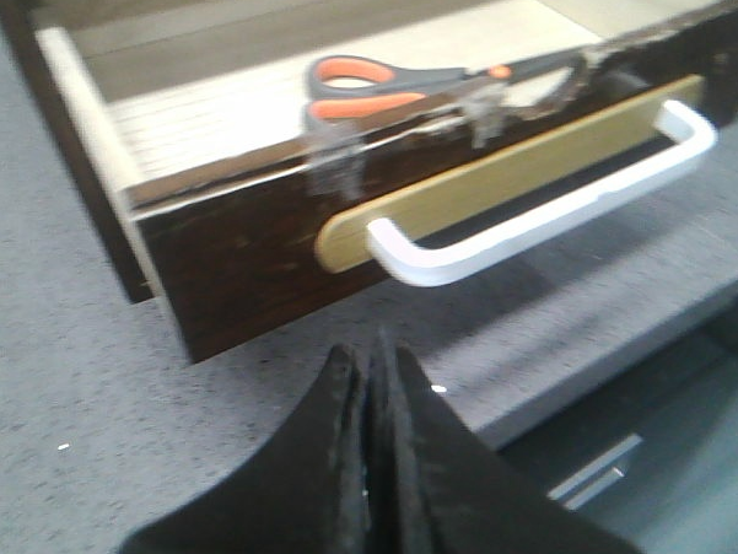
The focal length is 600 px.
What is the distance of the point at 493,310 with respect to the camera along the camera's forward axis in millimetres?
382

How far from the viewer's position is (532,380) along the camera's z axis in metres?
0.348

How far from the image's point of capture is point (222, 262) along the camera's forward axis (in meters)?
0.197

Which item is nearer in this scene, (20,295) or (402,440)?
(402,440)

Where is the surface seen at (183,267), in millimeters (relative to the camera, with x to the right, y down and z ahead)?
(-58, -3, 190)

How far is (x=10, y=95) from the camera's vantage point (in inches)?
23.05

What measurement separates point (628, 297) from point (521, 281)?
66mm

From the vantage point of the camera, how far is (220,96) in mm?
334

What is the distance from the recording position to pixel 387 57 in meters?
0.363

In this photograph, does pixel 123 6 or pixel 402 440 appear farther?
pixel 123 6

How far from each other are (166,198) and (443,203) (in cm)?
10.4

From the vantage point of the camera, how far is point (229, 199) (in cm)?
18.1

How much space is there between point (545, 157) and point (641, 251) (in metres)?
0.208

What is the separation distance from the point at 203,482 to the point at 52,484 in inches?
3.01

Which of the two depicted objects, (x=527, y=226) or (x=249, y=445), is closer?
(x=527, y=226)

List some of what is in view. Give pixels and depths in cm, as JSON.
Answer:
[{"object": "grey speckled countertop", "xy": [76, 391], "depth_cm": 35.0}, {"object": "drawer", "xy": [237, 248], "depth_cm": 19.6}, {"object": "scissors", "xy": [398, 87], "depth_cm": 32.3}, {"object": "gold plate", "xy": [508, 170], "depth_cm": 23.5}, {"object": "white handle", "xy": [532, 216], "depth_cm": 22.0}]

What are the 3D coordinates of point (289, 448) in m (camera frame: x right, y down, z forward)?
(-0.011, 0.023, 0.082)

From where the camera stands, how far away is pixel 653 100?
0.257 m
